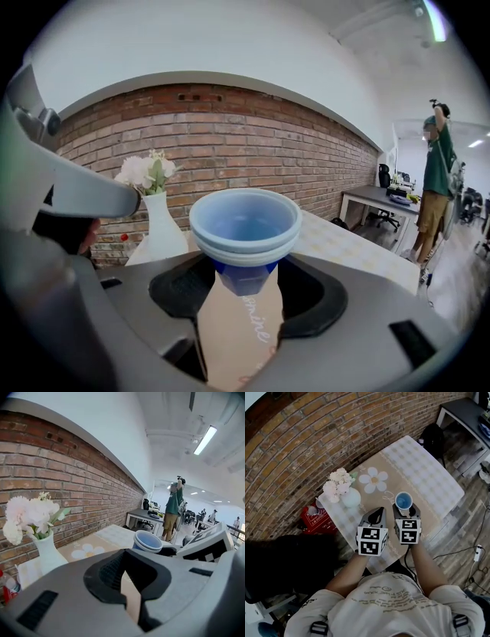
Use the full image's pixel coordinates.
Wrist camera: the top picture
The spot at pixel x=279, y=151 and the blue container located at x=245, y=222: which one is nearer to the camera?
blue container located at x=245, y=222
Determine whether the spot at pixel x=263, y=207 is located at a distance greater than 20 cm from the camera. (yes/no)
No
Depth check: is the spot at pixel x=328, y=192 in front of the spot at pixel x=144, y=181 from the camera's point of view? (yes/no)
No
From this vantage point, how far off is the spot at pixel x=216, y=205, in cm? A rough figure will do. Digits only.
10
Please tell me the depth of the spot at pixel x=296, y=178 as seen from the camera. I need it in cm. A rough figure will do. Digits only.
79
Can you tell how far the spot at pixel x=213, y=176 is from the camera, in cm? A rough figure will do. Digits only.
59
